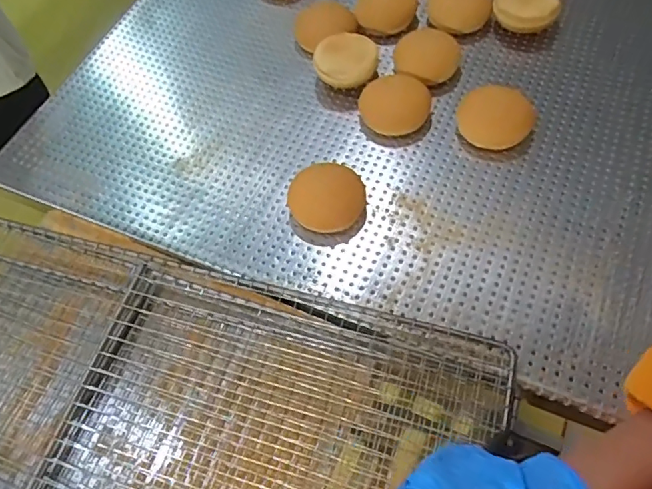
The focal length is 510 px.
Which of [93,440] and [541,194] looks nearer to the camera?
[93,440]

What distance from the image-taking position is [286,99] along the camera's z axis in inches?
31.49

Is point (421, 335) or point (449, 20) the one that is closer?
point (421, 335)

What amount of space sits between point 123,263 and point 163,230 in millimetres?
72

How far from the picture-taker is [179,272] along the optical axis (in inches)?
24.41

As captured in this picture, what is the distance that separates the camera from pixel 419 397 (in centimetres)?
52.9

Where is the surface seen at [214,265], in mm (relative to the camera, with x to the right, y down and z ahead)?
(-140, 26, 643)

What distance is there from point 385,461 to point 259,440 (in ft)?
0.421

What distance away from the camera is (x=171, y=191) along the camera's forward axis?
0.718m

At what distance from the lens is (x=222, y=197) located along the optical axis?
0.706 m

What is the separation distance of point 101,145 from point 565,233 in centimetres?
66.3

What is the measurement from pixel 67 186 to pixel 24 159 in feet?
0.341

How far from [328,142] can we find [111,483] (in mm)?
502

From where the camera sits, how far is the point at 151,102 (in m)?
0.832

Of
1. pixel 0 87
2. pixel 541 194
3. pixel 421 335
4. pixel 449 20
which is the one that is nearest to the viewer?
pixel 421 335

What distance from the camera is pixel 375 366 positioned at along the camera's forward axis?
1.808 feet

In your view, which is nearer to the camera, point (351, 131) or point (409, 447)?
point (409, 447)

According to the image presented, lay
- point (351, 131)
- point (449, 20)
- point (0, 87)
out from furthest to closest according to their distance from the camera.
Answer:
point (0, 87) > point (449, 20) > point (351, 131)

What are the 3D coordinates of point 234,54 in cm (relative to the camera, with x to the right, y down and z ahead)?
(-15.7, -32.5, 87.7)

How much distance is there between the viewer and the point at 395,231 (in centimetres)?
65.5

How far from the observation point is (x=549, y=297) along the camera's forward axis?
0.580m

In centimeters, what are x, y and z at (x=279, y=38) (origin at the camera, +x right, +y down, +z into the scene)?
(-8.0, -35.6, 88.3)

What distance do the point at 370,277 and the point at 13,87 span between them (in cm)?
89.0
